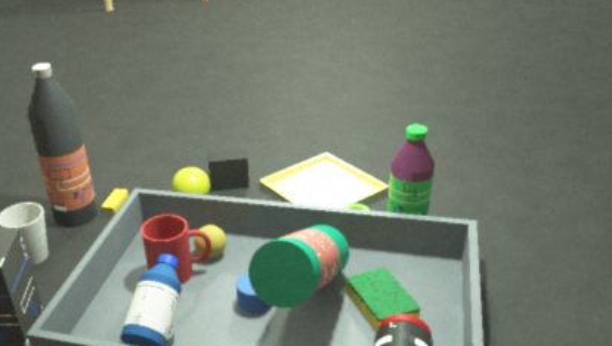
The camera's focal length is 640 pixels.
How far apart, point to point, are the spot at pixel (188, 252) and the sponge at (380, 296)? Use cm. Just the number. 31.4
Tell me how far into the scene the sponge at (380, 296) sits, measured from the camera. Use cm. Just the number. 98.8
How far into the scene is the tray at (324, 184), counting from the camera? Use cm. Just the number. 132.9
The cup at (30, 231) vs the spot at pixel (275, 275): is the first one farther from the camera? Answer yes or no. Yes.
